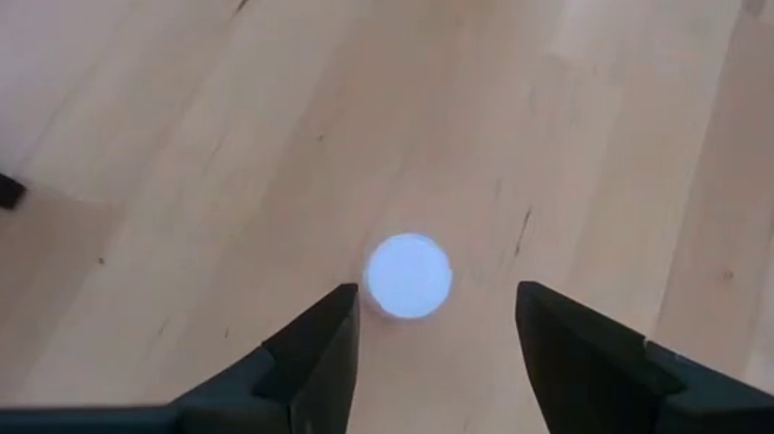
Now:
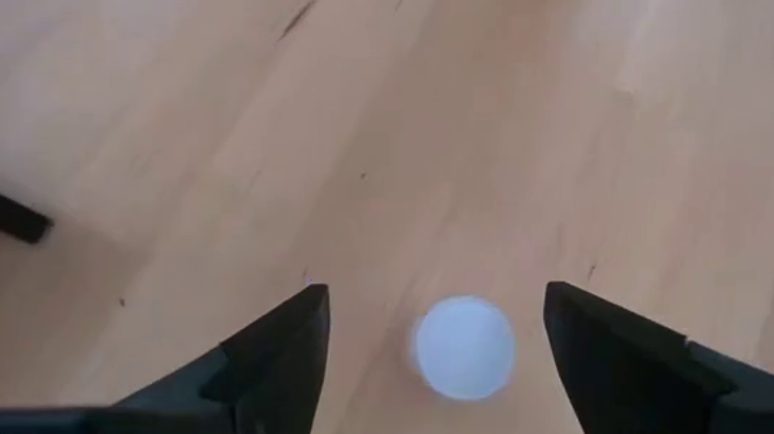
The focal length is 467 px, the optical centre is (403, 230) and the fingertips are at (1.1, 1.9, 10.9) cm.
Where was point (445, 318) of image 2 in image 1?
[393, 252]
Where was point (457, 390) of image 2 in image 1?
[403, 310]
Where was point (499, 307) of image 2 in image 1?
[439, 242]
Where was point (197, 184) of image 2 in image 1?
[164, 149]
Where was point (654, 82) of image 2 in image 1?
[584, 48]
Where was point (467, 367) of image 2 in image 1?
[412, 292]
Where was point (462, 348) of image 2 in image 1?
[408, 277]
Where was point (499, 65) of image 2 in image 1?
[444, 33]
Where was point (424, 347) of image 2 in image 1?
[375, 273]
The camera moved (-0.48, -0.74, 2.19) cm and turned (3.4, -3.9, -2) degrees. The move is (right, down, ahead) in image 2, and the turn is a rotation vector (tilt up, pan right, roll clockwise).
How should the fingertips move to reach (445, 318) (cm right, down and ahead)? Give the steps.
Match in image 1: (393, 252)
Lens distortion: small
With the camera's turn undone = (393, 252) rotated by (-3.4, 3.9, 2) degrees = (424, 280)
Shift in y = 280 - 318 = -38 px
Pixels from centre = 280 - 230 = 50 px
Depth = (focal length * move down - pixels from centre * move ahead) / shift = (467 * (-0.74) - 50 * 2.19) / (-38) = (-345.58 - 109.5) / (-38) = -455.08 / (-38) = 12.0 cm
Right of the camera = (x - centre x) * depth / focal length = (445 - 403) * 12.0 / 467 = 1.1 cm
Down from the camera = (y - centre y) * depth / focal length = (318 - 230) * 12.0 / 467 = 2.3 cm
Offset = (right, down, depth) - fingertips = (1.1, 2.3, 12.0) - (1.1, 1.9, 10.9) = (0.0, 0.4, 1.1) cm
Would the fingertips close on that exact spot? maybe
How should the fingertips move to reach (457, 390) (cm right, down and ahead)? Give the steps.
Match in image 1: (403, 310)
Lens distortion: small
With the camera's turn undone = (403, 310) rotated by (-3.4, 3.9, 2) degrees = (432, 340)
Shift in y = 340 - 390 = -50 px
Pixels from centre = 340 - 230 = 110 px
Depth = (focal length * move down - pixels from centre * move ahead) / shift = (467 * (-0.74) - 110 * 2.19) / (-50) = (-345.58 - 240.9) / (-50) = -586.48 / (-50) = 11.7 cm
Right of the camera = (x - centre x) * depth / focal length = (457 - 403) * 11.7 / 467 = 1.4 cm
Down from the camera = (y - centre y) * depth / focal length = (390 - 230) * 11.7 / 467 = 4.0 cm
Offset = (right, down, depth) - fingertips = (1.4, 4.0, 11.7) - (1.1, 1.9, 10.9) = (0.3, 2.1, 0.8) cm
Would the fingertips close on that exact spot? no
